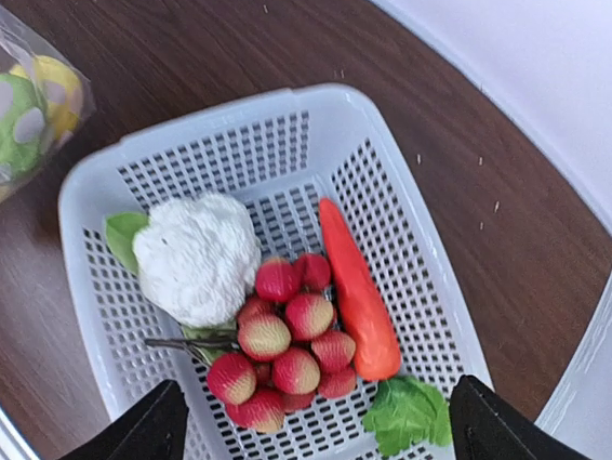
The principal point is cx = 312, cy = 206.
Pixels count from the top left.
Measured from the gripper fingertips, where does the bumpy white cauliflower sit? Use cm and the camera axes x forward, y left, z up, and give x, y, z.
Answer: (16.8, 8.6, 1.7)
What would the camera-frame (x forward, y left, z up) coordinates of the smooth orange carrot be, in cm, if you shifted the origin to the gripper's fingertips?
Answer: (22.1, -3.7, -1.9)
